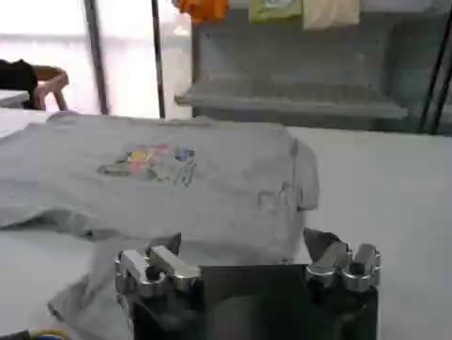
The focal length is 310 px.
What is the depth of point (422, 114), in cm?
105.1
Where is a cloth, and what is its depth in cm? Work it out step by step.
Pixel: (330, 10)
Opposite edges: (303, 12), (359, 12)
Size in pixels = 359 − 303 = 56 px
Physical size ≈ 19.0 cm
Depth = focal length × physical size / size in pixels = 310 × 19.0 / 56 = 105.2 cm
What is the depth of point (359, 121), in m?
1.490
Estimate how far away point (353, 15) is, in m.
1.055
